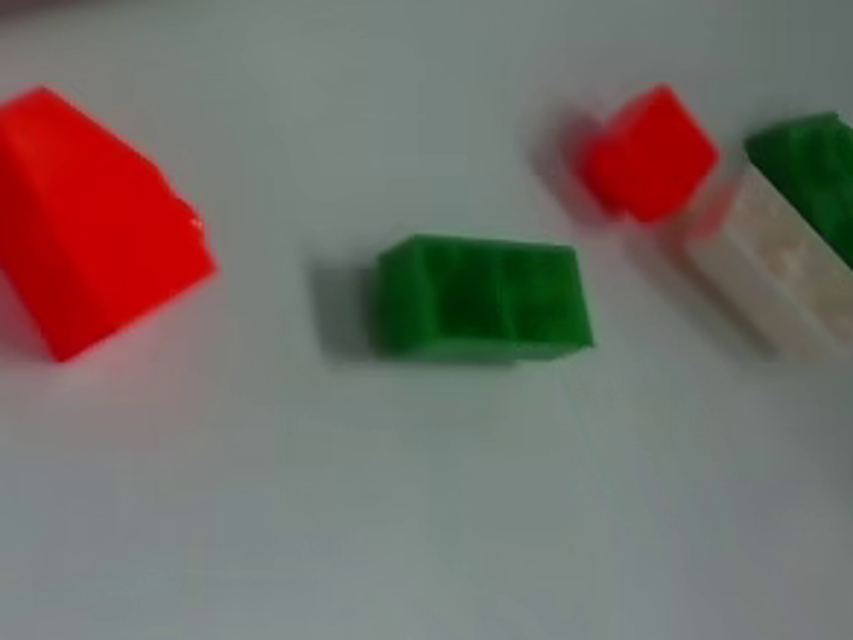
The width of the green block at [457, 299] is 2 centimeters.
